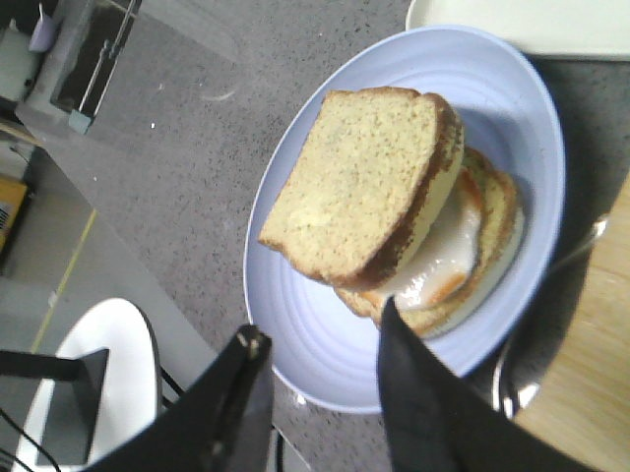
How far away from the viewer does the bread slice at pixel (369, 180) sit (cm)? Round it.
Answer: 24
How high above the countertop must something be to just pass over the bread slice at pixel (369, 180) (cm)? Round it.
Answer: 6
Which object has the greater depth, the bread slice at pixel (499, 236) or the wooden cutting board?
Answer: bread slice
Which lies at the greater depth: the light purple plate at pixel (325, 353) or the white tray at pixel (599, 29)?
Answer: light purple plate
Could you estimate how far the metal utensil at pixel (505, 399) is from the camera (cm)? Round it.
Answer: 22
